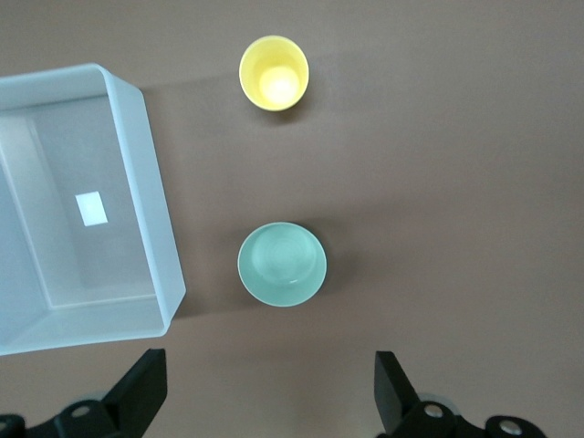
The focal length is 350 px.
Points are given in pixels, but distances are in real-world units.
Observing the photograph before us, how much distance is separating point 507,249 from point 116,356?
24.44 inches

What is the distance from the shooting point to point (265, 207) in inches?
19.70

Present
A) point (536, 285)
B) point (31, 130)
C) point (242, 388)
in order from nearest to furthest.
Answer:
point (31, 130), point (536, 285), point (242, 388)

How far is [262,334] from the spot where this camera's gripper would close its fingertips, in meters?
0.404

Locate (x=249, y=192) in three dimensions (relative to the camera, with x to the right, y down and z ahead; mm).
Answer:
(-63, -42, 496)

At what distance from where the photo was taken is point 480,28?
0.434m

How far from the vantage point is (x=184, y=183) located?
1.620ft

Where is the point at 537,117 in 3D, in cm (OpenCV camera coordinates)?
(31.8, -13.9, 46.0)

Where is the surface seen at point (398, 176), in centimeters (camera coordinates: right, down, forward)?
(14.2, -6.4, 48.4)

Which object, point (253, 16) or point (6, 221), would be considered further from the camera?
point (6, 221)

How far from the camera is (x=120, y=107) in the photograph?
0.388m

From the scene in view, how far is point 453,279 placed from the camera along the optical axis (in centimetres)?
52.0

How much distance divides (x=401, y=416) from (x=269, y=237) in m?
0.404

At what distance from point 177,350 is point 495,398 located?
51.8cm

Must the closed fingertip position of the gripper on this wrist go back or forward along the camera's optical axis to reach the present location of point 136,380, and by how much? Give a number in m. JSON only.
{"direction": "back", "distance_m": 0.042}

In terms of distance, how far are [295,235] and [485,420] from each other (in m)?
0.446

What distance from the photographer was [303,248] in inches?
20.13

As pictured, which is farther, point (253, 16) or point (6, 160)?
point (6, 160)

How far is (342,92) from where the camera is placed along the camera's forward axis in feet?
1.502

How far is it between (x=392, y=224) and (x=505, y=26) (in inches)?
11.14

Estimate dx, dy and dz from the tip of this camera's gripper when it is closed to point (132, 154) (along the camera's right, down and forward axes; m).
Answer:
(-0.176, -0.141, 0.241)

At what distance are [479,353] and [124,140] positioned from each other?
584 mm

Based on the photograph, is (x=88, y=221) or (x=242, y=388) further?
(x=242, y=388)

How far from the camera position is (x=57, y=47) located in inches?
17.76

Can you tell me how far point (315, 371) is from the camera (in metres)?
0.563

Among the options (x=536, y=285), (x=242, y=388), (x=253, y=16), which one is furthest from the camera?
(x=242, y=388)

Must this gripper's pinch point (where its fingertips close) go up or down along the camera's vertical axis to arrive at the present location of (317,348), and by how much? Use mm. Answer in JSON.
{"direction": "down", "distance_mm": 134}
